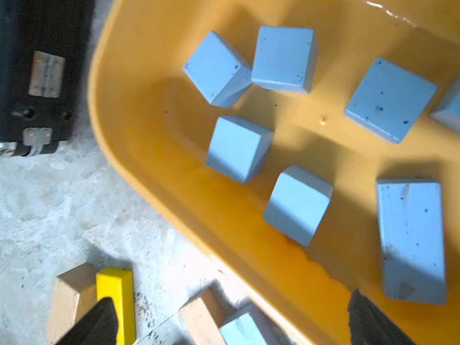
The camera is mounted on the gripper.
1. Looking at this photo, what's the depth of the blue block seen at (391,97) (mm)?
About 136 millimetres.
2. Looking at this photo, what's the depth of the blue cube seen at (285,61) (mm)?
About 155 millimetres.
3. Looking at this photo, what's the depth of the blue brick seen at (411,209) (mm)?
About 148 millimetres.
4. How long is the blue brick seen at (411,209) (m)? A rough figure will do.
About 0.06 metres.
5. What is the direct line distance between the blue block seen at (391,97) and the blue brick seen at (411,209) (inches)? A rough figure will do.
About 2 inches.
